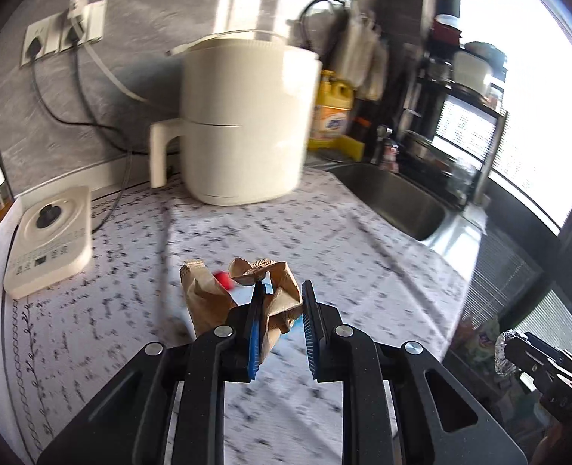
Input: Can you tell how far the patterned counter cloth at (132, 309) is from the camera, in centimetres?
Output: Close to 19.5 cm.
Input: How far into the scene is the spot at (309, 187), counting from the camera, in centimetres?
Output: I'd say 44.3 cm.
